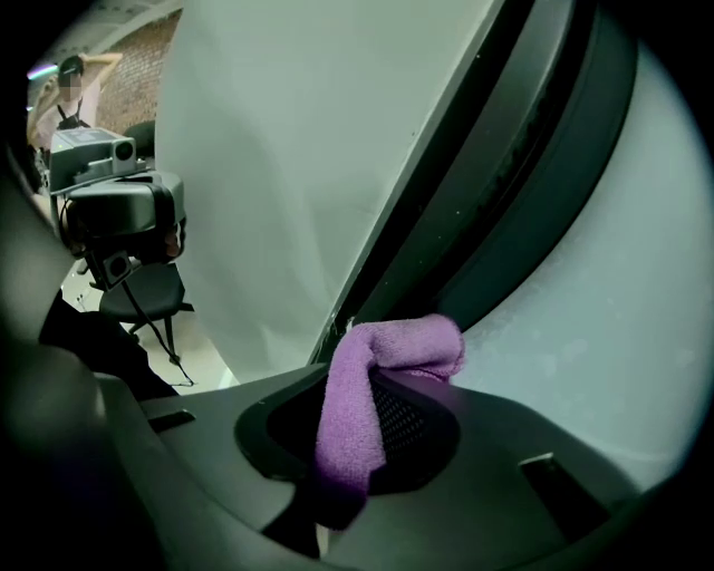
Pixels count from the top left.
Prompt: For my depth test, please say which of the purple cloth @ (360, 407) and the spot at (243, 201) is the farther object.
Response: Farther: the spot at (243, 201)

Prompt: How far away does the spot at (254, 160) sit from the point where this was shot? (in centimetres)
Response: The camera is 14.0 cm from the spot at (254, 160).

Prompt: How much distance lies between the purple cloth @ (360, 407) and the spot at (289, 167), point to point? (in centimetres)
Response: ~20.9 cm

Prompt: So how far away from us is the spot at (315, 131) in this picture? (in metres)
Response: The depth is 0.122 m.

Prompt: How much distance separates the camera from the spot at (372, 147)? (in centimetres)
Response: Roughly 12.7 cm.

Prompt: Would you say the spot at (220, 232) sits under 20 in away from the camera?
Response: Yes.

